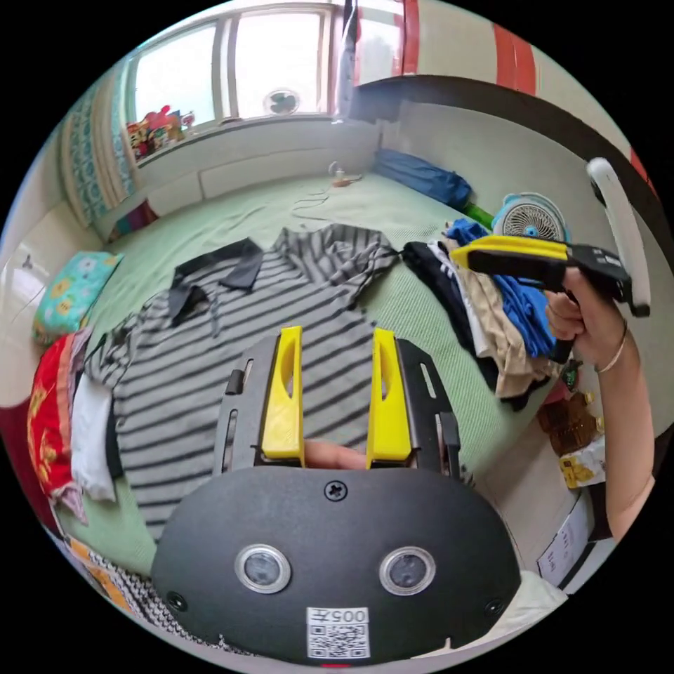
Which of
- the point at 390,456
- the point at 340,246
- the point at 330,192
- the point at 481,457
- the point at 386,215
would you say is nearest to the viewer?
the point at 390,456

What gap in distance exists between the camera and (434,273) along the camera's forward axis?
0.44m

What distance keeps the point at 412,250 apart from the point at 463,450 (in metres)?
0.48

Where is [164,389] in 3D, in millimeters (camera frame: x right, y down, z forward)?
(-361, 98, 307)

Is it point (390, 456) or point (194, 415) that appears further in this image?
point (194, 415)

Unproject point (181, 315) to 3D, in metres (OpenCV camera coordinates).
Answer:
(-0.393, -0.065, 0.399)

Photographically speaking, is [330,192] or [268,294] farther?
[330,192]

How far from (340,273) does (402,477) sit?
46.8 cm

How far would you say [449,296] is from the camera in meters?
0.41

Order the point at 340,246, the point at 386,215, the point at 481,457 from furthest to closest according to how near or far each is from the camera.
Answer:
the point at 386,215, the point at 340,246, the point at 481,457

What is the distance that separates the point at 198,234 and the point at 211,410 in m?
0.80

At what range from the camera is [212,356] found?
35.8cm

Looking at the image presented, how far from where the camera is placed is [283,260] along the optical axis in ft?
1.68

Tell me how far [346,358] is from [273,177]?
1513 mm

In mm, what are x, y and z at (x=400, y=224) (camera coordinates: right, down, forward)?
(244, -465, 685)

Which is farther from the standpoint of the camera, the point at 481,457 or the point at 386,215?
the point at 386,215

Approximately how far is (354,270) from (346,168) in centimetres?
139.8

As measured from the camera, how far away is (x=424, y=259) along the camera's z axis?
449mm

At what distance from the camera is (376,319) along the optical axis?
417mm

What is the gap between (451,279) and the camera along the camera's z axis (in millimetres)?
421

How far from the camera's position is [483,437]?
29.1 centimetres

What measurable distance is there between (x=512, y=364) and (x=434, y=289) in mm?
258

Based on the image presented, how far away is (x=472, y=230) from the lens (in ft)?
1.09
